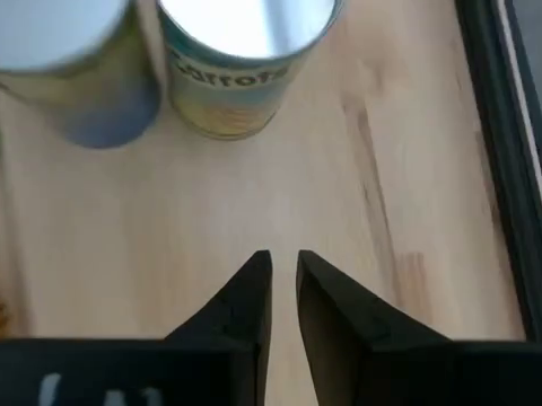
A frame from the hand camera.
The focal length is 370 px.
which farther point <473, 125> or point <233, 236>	Point <473, 125>.
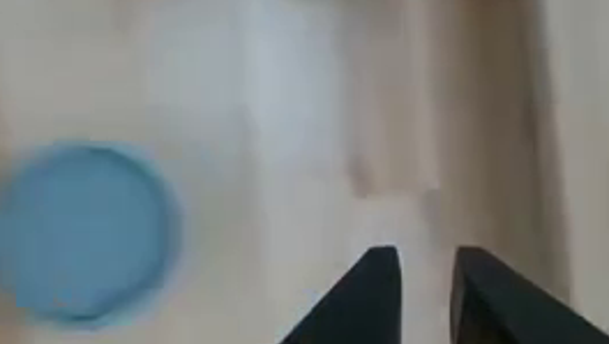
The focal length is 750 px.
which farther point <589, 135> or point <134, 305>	Point <589, 135>.
